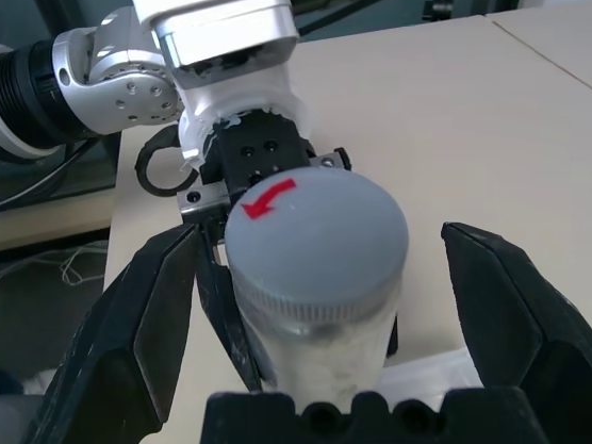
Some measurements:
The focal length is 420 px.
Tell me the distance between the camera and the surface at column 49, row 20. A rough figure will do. 1163 millimeters.
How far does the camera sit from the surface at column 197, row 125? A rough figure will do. 194 millimeters.
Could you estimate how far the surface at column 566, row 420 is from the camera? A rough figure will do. 75 millimeters.
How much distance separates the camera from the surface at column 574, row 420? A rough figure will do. 74 millimeters.
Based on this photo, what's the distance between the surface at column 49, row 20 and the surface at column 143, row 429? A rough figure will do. 1408 millimeters.
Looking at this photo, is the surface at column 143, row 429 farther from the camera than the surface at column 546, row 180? No.
